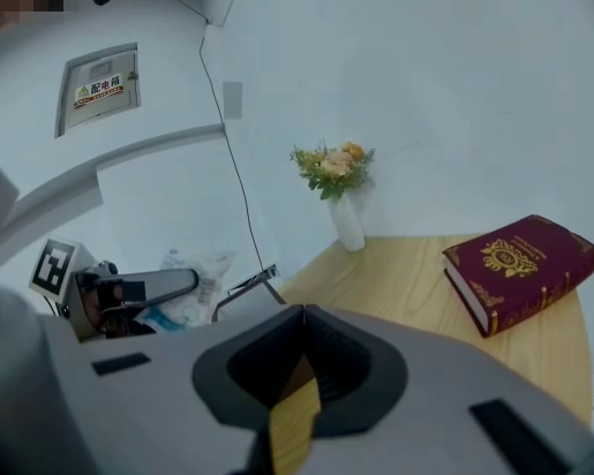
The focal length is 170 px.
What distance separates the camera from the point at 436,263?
0.297m

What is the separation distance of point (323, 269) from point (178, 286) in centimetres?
39.0

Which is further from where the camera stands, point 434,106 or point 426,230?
point 426,230

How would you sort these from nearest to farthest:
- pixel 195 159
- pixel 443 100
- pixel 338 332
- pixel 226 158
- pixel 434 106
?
1. pixel 338 332
2. pixel 443 100
3. pixel 434 106
4. pixel 195 159
5. pixel 226 158

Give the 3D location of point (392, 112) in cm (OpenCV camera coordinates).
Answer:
(22.2, -28.5, 31.0)

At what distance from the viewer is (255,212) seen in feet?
3.104

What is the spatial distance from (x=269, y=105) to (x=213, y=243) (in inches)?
27.43

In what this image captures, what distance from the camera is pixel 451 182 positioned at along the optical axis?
289mm

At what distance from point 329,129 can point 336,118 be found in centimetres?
4.3

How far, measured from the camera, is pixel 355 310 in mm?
303

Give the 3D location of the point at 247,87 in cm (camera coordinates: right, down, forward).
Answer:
(-24.7, -72.0, 64.8)

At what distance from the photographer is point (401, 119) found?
304mm

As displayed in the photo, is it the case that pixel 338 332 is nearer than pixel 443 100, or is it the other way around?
pixel 338 332

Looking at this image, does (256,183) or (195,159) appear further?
(256,183)

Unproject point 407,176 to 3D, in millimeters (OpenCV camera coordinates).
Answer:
(270, -143, 363)

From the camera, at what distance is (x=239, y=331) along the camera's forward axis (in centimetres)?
7.6

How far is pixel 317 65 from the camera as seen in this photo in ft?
1.210

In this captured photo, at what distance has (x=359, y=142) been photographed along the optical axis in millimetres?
414

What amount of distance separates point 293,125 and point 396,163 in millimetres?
394

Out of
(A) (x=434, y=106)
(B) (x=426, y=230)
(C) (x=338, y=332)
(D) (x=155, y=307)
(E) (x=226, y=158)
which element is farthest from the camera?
(E) (x=226, y=158)

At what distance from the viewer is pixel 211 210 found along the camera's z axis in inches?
32.47

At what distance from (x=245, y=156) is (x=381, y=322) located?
3.296ft

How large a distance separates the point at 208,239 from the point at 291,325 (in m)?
0.852
